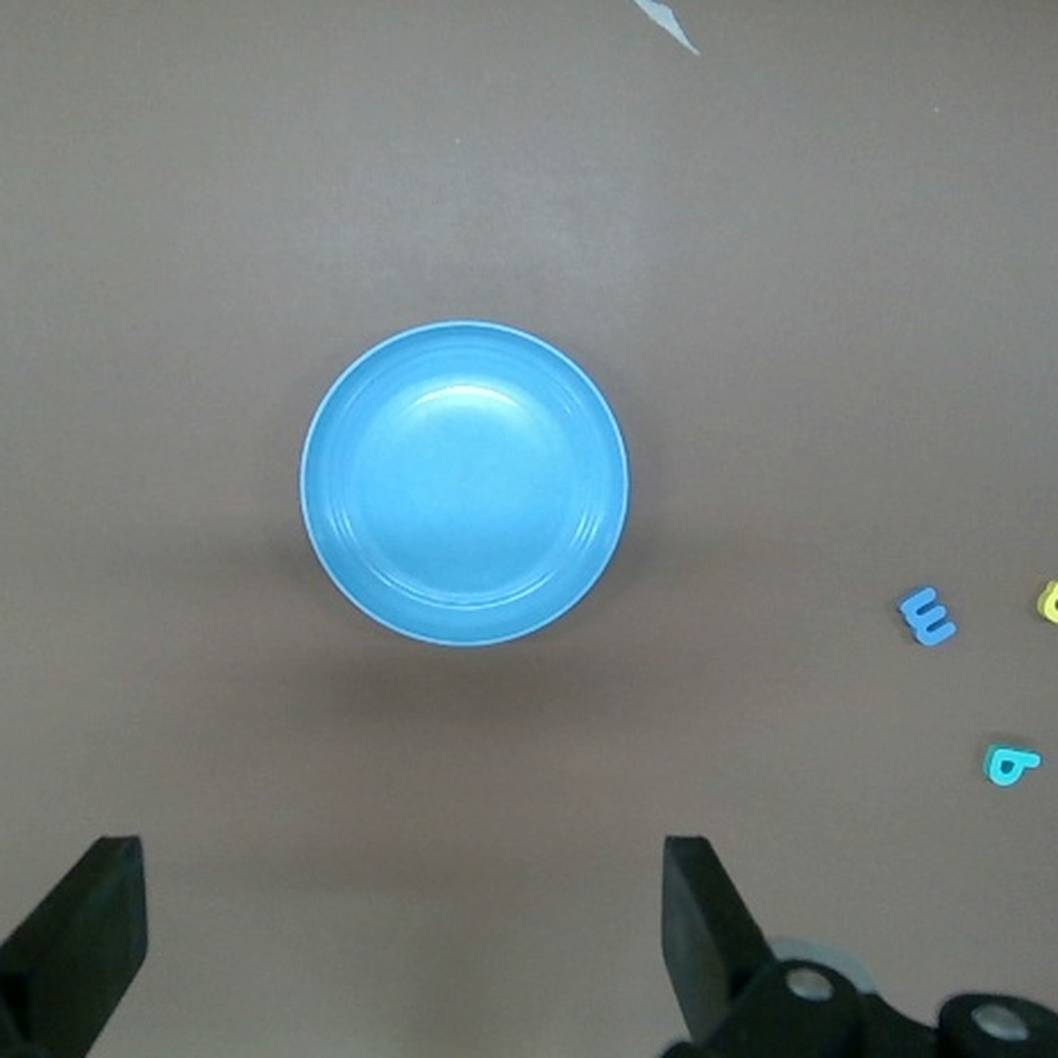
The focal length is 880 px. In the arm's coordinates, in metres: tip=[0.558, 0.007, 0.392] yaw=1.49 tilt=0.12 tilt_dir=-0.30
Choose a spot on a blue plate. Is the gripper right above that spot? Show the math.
Blue plate: pixel (466, 482)
Going straight down, the gripper lands at: (460, 493)
Offset right in the picture ≈ 0.003 m
Offset up in the picture ≈ 0.007 m
Picture right, in the arm's axes = (cos(yaw), sin(yaw)) = (cos(1.49), sin(1.49)) = (0.081, 0.997)
Picture up, in the arm's axes = (-sin(yaw), cos(yaw)) = (-0.997, 0.081)
Move = offset right * picture right + offset up * picture up = 0.003 * (0.081, 0.997) + 0.007 * (-0.997, 0.081) = (-0.007, 0.004) m
New position = tip + move = (0.558, 0.007) + (-0.007, 0.004) = (0.551, 0.011) m
Length of the move = sqrt((-0.007)^2 + 0.004^2) = 0.008 m
Lined up (within 0.02 m)? 0.008 < 0.02, so yes
